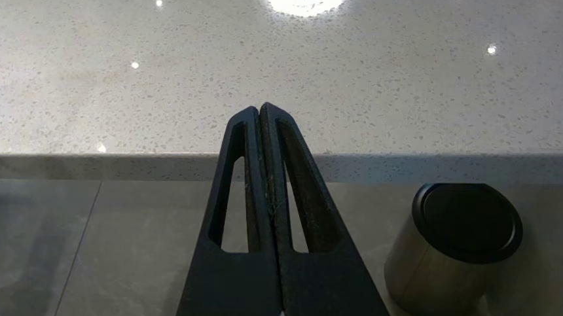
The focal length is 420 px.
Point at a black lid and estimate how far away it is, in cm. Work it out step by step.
Position in the image: (467, 220)
Opposite edges: (415, 223), (521, 223)
Apparent size = 521 - 415 = 106 px
Physical size: about 20.1 cm
Distance = focal length * physical size / apparent size = 420 * 20.1 / 106 = 79.6 cm
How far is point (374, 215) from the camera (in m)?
1.170
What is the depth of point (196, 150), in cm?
33.8
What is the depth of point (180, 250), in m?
1.163
